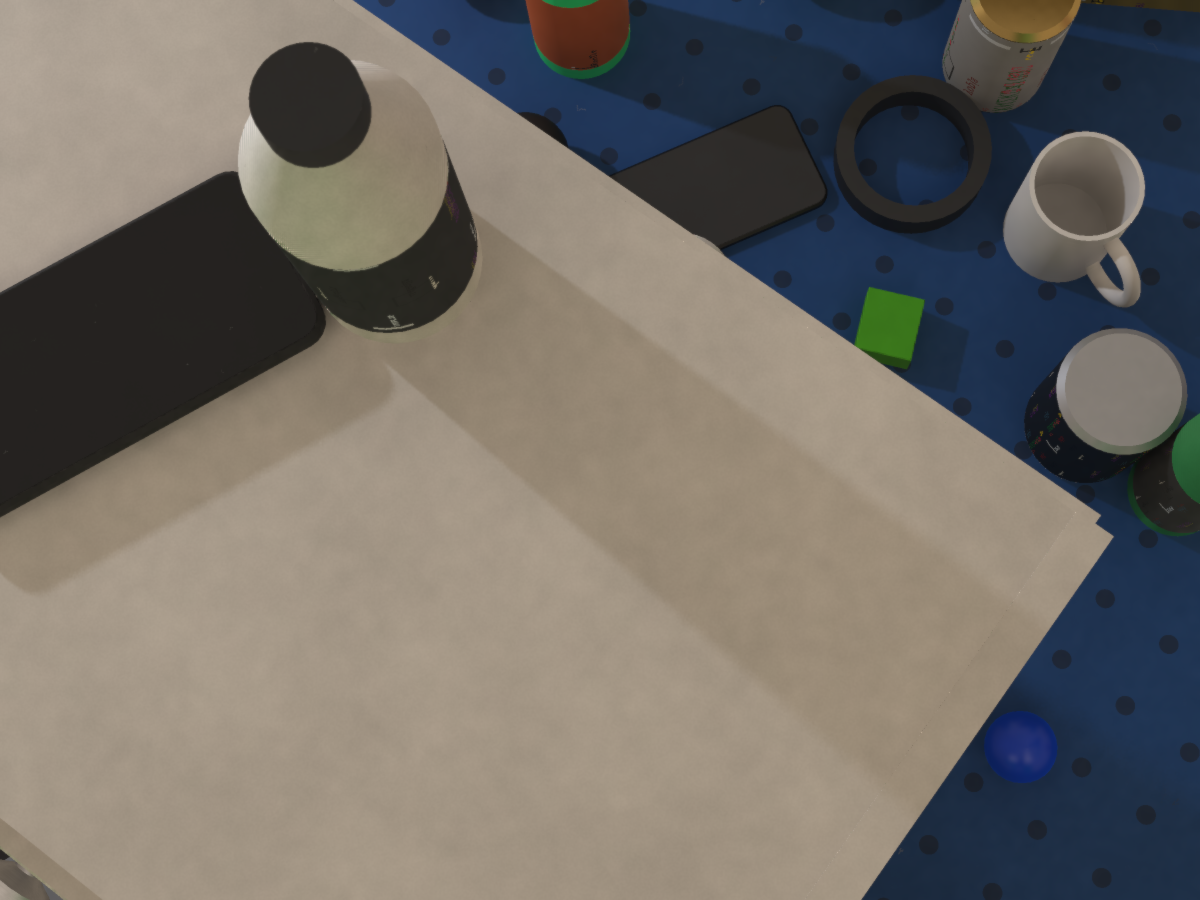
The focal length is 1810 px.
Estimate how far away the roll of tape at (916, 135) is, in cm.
117.3
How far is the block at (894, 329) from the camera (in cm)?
111.1
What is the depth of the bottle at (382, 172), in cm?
51.5
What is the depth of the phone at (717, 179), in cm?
121.2
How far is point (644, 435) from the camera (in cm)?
60.4
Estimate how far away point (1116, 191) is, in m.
1.122
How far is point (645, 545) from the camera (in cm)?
59.8
